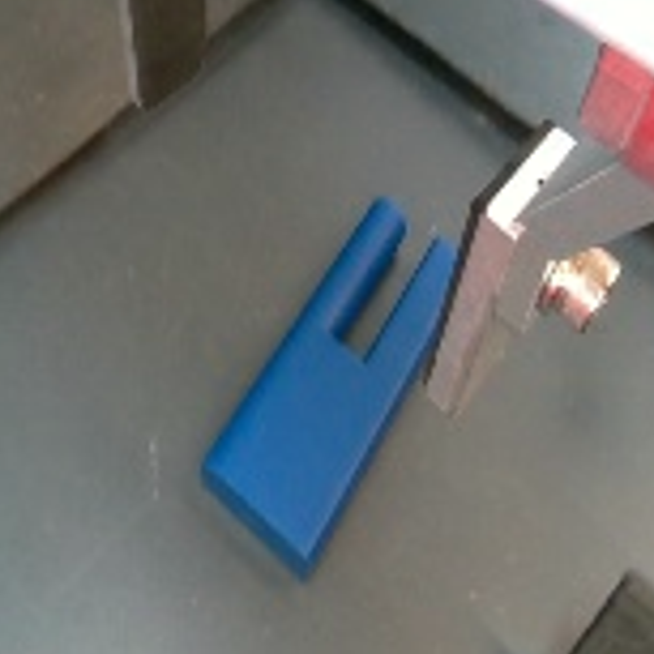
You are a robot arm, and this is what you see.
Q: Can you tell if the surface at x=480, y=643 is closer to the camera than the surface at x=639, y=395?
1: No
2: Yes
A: 2
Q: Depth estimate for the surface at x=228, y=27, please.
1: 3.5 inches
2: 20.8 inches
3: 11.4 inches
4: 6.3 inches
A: 3
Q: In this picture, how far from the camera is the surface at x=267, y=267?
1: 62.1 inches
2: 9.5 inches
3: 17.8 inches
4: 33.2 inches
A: 2
